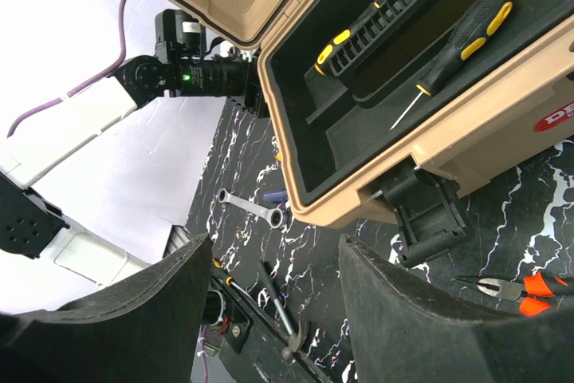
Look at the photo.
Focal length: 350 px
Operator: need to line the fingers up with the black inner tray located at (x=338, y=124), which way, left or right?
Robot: Right!
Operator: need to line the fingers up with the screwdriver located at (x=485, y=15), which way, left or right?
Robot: Right!
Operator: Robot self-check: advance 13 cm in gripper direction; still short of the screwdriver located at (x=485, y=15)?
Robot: Yes.
